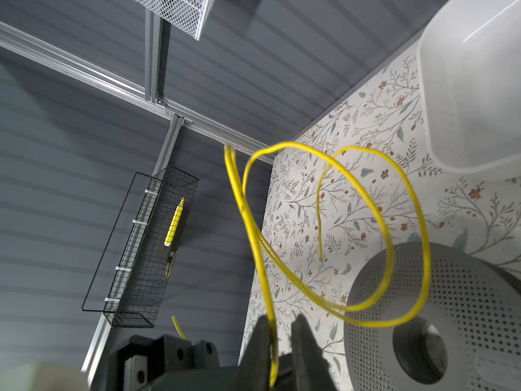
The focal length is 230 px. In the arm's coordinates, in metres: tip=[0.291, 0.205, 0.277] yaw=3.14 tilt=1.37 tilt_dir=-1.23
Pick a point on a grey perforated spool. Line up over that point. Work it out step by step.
Grey perforated spool: pixel (505, 364)
Going straight down, the gripper lands at: (499, 359)
Gap right in the image ≈ 0.002 m
Gap up in the image ≈ -0.003 m
Image right, in the arm's axes = (cos(yaw), sin(yaw)) = (cos(3.14), sin(3.14)) = (-1.000, 0.002)
Image up, in the arm's axes = (-sin(yaw), cos(yaw)) = (-0.002, -1.000)
Move = gap right × image right + gap up × image up = 0.002 × (-1.000, 0.002) + (-0.003) × (-0.002, -1.000) = (-0.002, 0.003) m
Target = tip + move = (0.291, 0.205) + (-0.002, 0.003) = (0.289, 0.208) m
Length of the move = √((-0.002)² + 0.003²) = 0.004 m
Lined up already (within 0.02 m)? 0.004 < 0.02, so yes
